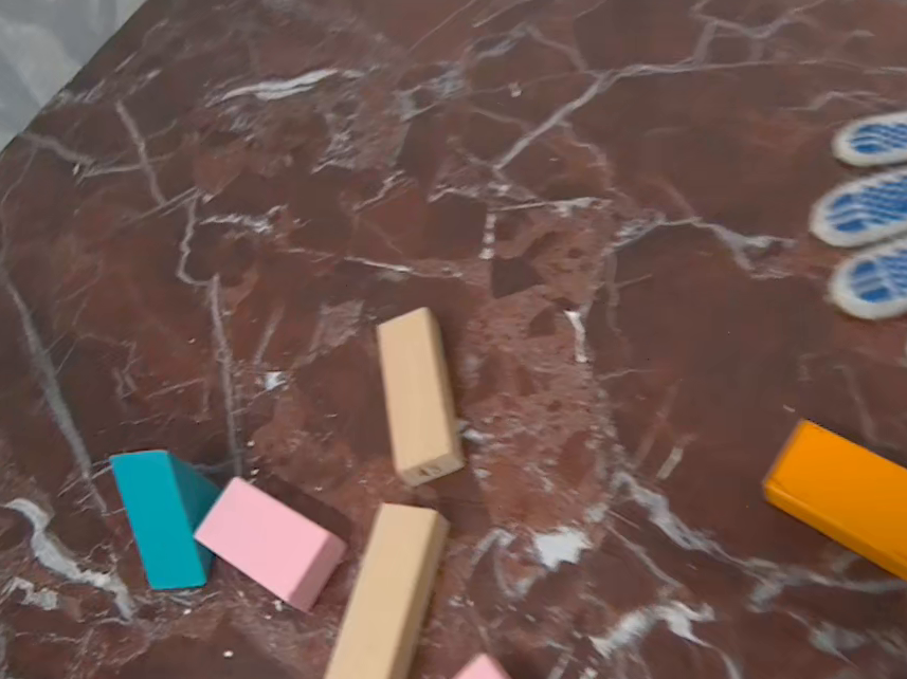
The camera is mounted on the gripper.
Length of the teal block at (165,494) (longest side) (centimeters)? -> 5.7
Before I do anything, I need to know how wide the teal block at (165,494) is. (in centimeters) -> 3.4
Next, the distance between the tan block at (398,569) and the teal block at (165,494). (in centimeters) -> 11.0
